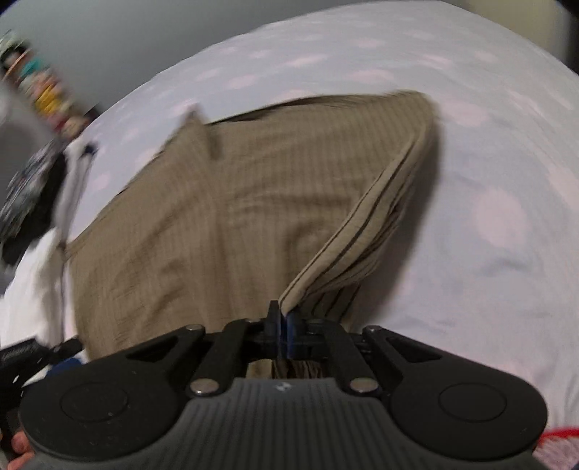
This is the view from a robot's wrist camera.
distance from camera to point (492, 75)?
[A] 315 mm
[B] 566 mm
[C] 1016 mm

A

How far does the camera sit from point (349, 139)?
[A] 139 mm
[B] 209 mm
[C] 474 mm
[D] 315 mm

D

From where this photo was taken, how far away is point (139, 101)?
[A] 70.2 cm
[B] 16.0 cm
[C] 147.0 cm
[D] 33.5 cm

A

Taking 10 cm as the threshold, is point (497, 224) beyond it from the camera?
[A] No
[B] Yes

B

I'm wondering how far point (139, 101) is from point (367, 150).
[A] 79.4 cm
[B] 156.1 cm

A

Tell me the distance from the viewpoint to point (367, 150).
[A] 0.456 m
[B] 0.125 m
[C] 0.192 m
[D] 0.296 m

D

